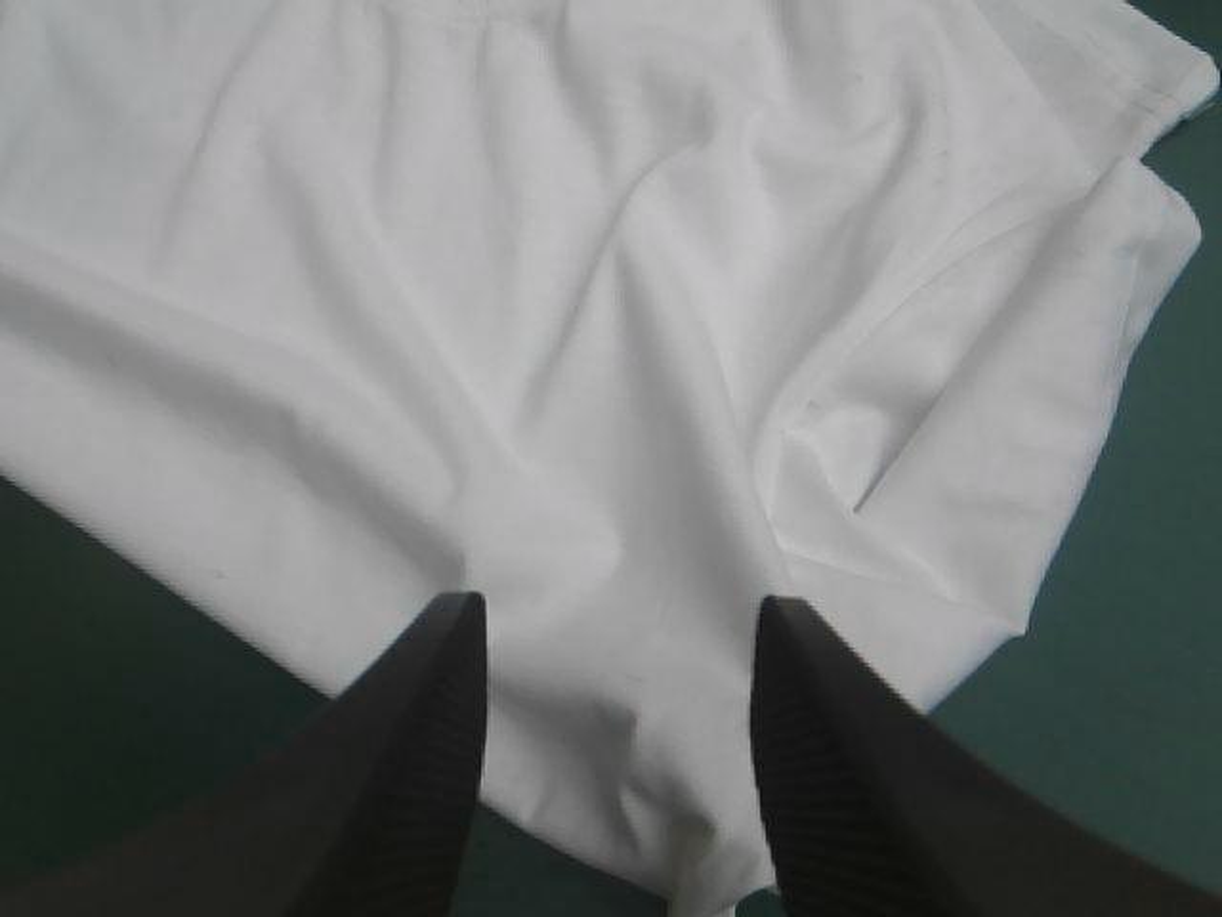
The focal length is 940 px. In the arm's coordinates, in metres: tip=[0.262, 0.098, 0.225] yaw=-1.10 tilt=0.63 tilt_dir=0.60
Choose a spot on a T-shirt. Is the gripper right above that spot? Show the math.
T-shirt: pixel (632, 287)
Going straight down, the gripper lands at: (657, 663)
Gap right in the picture ≈ -0.009 m
Gap up in the picture ≈ 0.111 m
Picture right, in the arm's axes = (cos(yaw), sin(yaw)) = (cos(-1.10), sin(-1.10)) = (0.454, -0.891)
Picture up, in the arm's axes = (-sin(yaw), cos(yaw)) = (0.891, 0.454)
Move = gap right × picture right + gap up × picture up = -0.009 × (0.454, -0.891) + 0.111 × (0.891, 0.454) = (0.095, 0.058) m
Goal = tip + move = (0.262, 0.098) + (0.095, 0.058) = (0.357, 0.156) m
Length of the move = √(0.095² + 0.058²) = 0.111 m
Lined up (within 0.02 m)? 0.111 ≥ 0.02, so no
